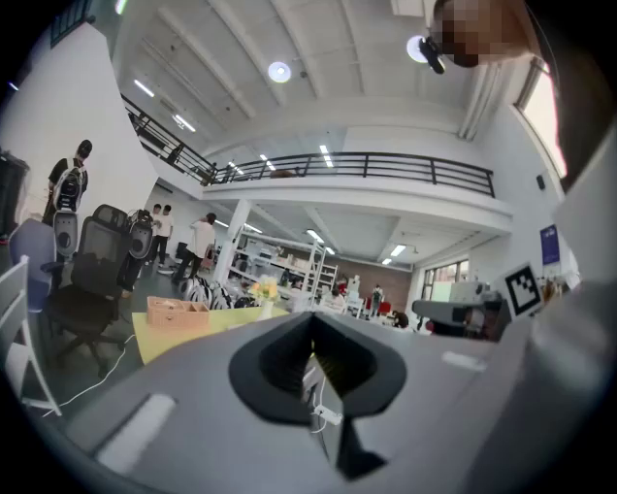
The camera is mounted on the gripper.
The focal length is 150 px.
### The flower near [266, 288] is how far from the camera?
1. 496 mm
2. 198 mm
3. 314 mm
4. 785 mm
4.

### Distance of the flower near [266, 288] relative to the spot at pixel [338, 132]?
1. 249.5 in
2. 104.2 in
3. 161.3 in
1.

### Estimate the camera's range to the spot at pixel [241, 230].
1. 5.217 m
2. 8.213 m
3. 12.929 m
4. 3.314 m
4.

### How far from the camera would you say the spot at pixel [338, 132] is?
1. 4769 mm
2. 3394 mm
1.

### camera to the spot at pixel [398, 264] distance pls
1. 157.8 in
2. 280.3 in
2.

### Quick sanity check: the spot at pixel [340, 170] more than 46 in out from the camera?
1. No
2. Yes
2.

